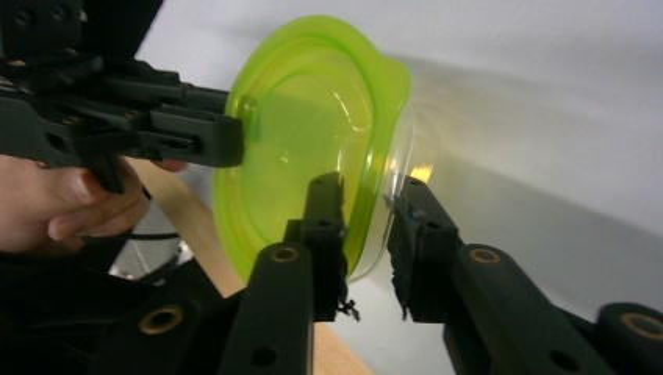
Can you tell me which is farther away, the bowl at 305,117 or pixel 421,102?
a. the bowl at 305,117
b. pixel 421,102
b
